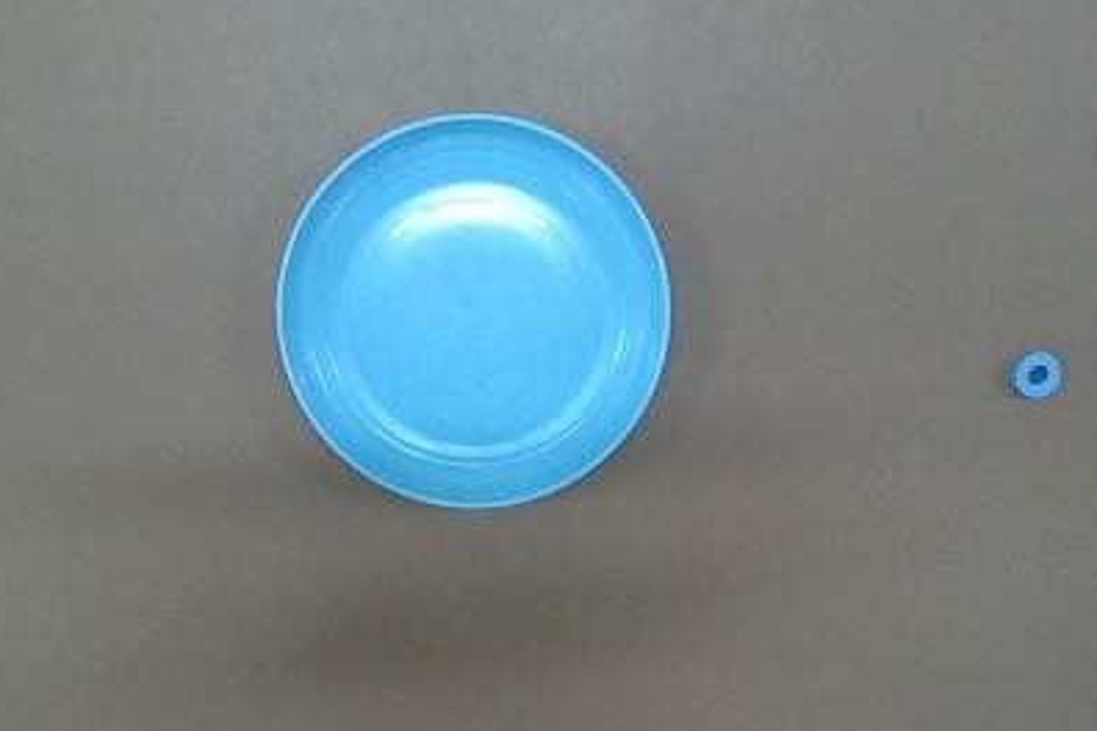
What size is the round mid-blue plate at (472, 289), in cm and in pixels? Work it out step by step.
True size ≈ 19.6 cm
Edge pixels: (473, 114), (473, 505)
Size in the image = 505 − 114 = 391 px
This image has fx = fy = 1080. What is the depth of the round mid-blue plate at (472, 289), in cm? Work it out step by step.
Depth = focal length × true size ÷ size in the image = 1080 × 19.6 ÷ 391 = 54.1 cm
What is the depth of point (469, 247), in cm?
54.8
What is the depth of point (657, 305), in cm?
54.4
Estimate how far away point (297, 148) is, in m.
0.540
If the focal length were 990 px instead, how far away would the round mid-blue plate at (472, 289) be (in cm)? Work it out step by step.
Depth = focal length × true size ÷ size in the image = 990 × 19.6 ÷ 391 = 49.6 cm
